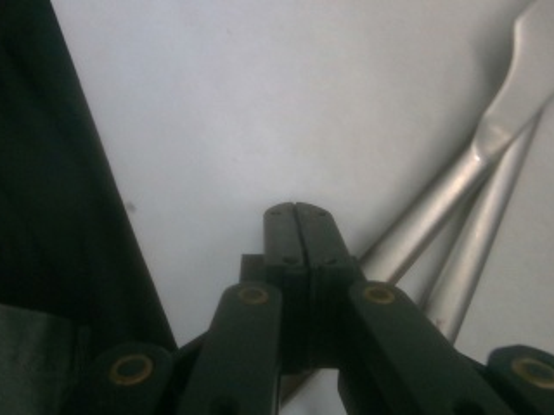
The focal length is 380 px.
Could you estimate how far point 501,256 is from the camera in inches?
4.28

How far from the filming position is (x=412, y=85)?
114 mm

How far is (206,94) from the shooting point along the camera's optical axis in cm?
11.8

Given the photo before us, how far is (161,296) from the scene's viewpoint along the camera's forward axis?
0.371ft

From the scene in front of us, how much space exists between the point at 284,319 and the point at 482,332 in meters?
0.065

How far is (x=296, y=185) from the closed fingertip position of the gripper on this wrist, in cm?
1.3

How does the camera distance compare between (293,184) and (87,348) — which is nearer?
(293,184)

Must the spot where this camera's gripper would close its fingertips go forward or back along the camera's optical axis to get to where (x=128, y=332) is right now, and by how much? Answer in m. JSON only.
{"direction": "forward", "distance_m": 0.049}

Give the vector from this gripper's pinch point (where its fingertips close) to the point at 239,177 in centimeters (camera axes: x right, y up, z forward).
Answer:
(-1.5, 1.6, 0.2)

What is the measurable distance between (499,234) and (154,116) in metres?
0.109

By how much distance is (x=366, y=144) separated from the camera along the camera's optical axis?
11.4 cm

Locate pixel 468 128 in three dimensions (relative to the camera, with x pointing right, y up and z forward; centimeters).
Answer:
(5.6, 2.3, 11.2)

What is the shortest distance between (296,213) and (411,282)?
32mm

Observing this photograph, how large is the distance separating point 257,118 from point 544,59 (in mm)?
86

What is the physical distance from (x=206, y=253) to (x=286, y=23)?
7.6cm

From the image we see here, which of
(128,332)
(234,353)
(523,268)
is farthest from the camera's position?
(128,332)

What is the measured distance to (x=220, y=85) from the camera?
11.8 cm

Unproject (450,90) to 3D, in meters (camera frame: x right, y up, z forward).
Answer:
(0.051, 0.035, 0.113)

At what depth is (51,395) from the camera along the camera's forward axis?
0.162 meters

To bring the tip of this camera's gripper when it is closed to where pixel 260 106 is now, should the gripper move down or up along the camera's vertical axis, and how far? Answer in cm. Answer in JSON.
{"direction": "up", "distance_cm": 3.8}

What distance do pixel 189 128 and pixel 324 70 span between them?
1.79 inches

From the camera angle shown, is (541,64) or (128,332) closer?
(541,64)

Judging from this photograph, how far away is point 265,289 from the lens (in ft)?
0.229

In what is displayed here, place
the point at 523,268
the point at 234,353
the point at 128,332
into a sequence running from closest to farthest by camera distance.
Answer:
1. the point at 234,353
2. the point at 523,268
3. the point at 128,332

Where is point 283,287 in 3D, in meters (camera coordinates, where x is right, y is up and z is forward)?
(0.001, -0.016, 0.074)

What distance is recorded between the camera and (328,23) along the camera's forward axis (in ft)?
0.385

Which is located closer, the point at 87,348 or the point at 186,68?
the point at 186,68
